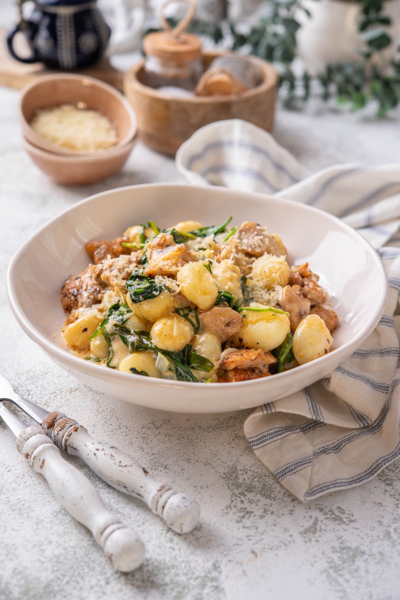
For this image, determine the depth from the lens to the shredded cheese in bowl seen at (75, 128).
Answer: about 0.648 meters
